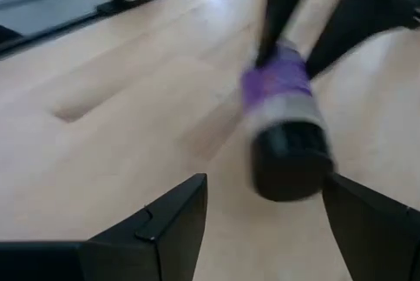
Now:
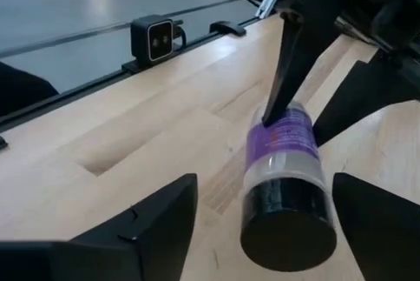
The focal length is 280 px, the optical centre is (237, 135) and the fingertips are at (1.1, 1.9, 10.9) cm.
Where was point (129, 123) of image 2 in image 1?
[104, 70]
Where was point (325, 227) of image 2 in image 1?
[324, 159]
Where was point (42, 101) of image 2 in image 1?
[2, 44]
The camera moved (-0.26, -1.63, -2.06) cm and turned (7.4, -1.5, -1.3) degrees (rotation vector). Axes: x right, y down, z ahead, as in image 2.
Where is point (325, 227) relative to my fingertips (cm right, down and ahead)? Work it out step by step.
Match in image 1: (324, 159)
Lens distortion: small
Corrected for the turn = (324, 159) rotated by (-7.4, 1.5, 1.3) degrees = (333, 199)
Parallax in y = 199 - 227 = -28 px
Pixels from centre = 199 - 135 = 64 px
Depth = (focal length * move down - pixels from centre * move ahead) / parallax = (280 * (-1.63) - 64 * (-2.06)) / (-28) = (-456.4 - (-131.84)) / (-28) = -324.56 / (-28) = 11.6 cm
Right of the camera = (x - centre x) * depth / focal length = (325 - 237) * 11.6 / 280 = 3.6 cm
Down from the camera = (y - centre y) * depth / focal length = (227 - 135) * 11.6 / 280 = 3.8 cm
Offset = (right, down, depth) - fingertips = (3.6, 3.8, 11.6) - (1.1, 1.9, 10.9) = (2.5, 1.9, 0.7) cm
Between the fingers? no
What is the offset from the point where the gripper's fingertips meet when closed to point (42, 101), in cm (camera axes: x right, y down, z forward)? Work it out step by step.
Match in image 1: (2, 44)
Lens distortion: small
Corrected for the turn = (2, 44) rotated by (-7.4, 1.5, 1.3) degrees = (23, 79)
Parallax in y = 79 - 101 = -22 px
Pixels from centre = 79 - 135 = -56 px
Depth = (focal length * move down - pixels from centre * move ahead) / parallax = (280 * (-1.63) - (-56) * (-2.06)) / (-22) = (-456.4 - 115.36) / (-22) = -571.76 / (-22) = 26.0 cm
Right of the camera: about -18.3 cm
Down from the camera: about -3.2 cm
Offset = (right, down, depth) - fingertips = (-18.3, -3.2, 26.0) - (1.1, 1.9, 10.9) = (-19.4, -5.1, 15.1) cm
Between the fingers? no
